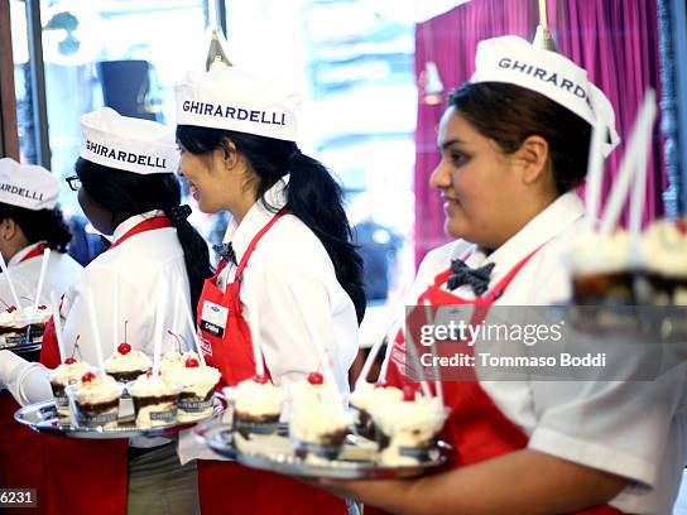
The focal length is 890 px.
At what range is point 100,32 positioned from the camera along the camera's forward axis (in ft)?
14.9

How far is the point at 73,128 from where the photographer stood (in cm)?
444

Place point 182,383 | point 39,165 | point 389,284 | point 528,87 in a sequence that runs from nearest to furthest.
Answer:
point 528,87 → point 182,383 → point 39,165 → point 389,284

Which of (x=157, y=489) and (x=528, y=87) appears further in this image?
(x=157, y=489)

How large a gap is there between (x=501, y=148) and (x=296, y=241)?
789 mm

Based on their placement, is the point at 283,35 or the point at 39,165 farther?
the point at 283,35

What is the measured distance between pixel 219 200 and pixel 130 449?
2.34 ft

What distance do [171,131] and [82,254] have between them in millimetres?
1972

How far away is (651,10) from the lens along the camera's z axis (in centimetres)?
485

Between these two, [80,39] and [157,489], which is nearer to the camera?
[157,489]

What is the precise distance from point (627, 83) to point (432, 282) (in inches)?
143

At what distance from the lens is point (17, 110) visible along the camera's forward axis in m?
4.06

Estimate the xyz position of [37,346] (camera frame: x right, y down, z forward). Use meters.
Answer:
(-1.00, 0.29, 2.89)

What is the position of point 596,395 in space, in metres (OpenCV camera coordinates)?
(0.36, 0.20, 1.26)

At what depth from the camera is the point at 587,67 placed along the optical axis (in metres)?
4.95

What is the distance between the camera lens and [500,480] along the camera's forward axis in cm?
131

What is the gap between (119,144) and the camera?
8.45 feet

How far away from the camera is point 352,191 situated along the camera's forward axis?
21.0 ft

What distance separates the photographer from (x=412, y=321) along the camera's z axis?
1.65 metres

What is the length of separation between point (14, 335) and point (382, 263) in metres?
4.05

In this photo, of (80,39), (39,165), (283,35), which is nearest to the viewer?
(39,165)

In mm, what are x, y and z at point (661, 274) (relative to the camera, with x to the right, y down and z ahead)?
(330, 18, 926)

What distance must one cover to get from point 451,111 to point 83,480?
147 cm
